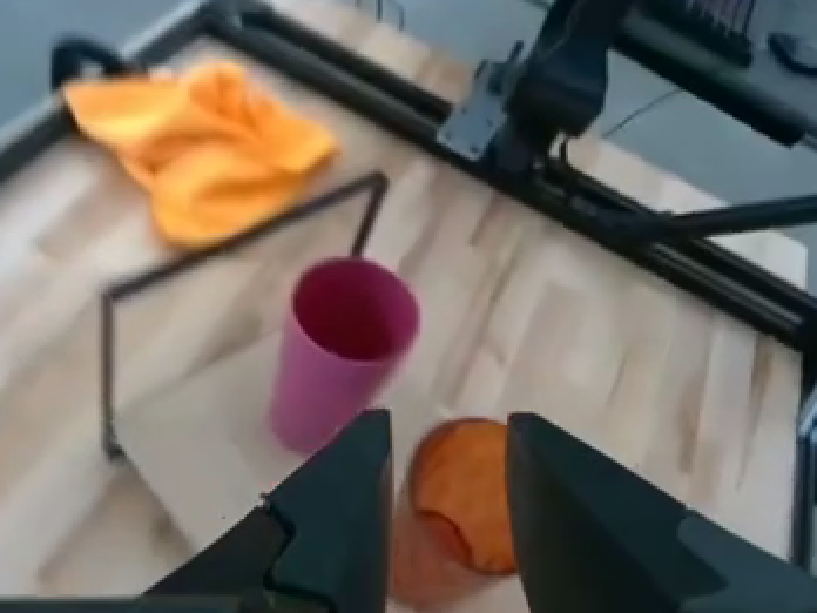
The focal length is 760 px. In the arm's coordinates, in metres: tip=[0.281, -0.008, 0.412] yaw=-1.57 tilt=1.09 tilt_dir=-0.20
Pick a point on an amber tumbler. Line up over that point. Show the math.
Amber tumbler: pixel (451, 522)
Where the gripper would land: below the picture
Error right in the picture ≈ 0.136 m
Error up in the picture ≈ 0.135 m
Picture right, in the arm's axes = (cos(yaw), sin(yaw)) = (cos(-1.57), sin(-1.57)) = (0.001, -1.000)
Picture up, in the arm's axes = (-sin(yaw), cos(yaw)) = (1.000, 0.001)
Move = error right × picture right + error up × picture up = 0.136 × (0.001, -1.000) + 0.135 × (1.000, 0.001) = (0.135, -0.136) m
Goal = tip + move = (0.281, -0.008) + (0.135, -0.136) = (0.416, -0.144) m
Distance to move = √(0.135² + (-0.136)²) = 0.192 m
Already lined up (within 0.02 m)? 0.192 ≥ 0.02, so no
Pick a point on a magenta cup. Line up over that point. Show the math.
Magenta cup: pixel (353, 322)
Where the gripper would land: below the picture
Error right in the picture ≈ 0.070 m
Error up in the picture ≈ 0.260 m
Picture right, in the arm's axes = (cos(yaw), sin(yaw)) = (cos(-1.57), sin(-1.57)) = (0.001, -1.000)
Picture up, in the arm's axes = (-sin(yaw), cos(yaw)) = (1.000, 0.001)
Move = error right × picture right + error up × picture up = 0.070 × (0.001, -1.000) + 0.260 × (1.000, 0.001) = (0.260, -0.070) m
Goal = tip + move = (0.281, -0.008) + (0.260, -0.070) = (0.541, -0.078) m
Distance to move = √(0.260² + (-0.070)²) = 0.269 m
Already lined up (within 0.02 m)? 0.269 ≥ 0.02, so no
